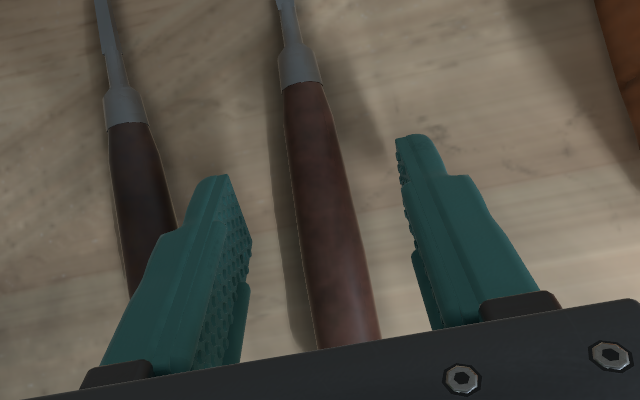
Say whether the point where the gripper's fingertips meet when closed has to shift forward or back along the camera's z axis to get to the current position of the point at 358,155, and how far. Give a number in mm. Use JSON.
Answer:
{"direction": "forward", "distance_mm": 23}

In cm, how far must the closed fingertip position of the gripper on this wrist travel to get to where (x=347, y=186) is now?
1.4

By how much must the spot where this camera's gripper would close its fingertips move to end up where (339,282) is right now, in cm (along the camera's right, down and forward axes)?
(0.7, 2.9, -0.1)

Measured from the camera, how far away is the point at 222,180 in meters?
0.145

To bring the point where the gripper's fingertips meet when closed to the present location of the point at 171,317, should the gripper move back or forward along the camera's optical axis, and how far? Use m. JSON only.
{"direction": "back", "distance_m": 0.058}

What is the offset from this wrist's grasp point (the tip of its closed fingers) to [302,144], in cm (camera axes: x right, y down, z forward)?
(-0.6, -1.7, 0.7)

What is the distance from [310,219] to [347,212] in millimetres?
13

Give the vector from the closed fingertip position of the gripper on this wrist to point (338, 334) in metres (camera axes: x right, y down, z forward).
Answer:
(0.006, 0.045, -0.003)

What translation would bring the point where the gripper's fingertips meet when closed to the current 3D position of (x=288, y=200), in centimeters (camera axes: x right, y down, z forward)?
(-1.2, 0.2, 2.5)

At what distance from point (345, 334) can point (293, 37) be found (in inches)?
4.16

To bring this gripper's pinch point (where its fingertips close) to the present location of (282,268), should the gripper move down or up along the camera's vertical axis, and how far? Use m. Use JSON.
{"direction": "down", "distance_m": 0.028}

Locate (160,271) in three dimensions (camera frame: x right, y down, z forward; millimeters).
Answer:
(-37, 17, 110)

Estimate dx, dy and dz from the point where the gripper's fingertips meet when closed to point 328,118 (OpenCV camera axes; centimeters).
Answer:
(0.3, -2.6, 1.1)

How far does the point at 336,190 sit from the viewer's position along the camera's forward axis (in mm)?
158

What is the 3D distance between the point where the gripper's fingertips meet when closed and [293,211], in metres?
0.027

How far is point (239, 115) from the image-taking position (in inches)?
7.19

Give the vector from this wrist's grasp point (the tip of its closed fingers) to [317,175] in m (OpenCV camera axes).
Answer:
(-0.001, -0.006, 0.004)

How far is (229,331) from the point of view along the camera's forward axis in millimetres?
121

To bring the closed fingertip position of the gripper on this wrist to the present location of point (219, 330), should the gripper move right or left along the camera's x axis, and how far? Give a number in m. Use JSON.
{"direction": "left", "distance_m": 0.024}

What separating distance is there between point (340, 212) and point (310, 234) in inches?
0.49
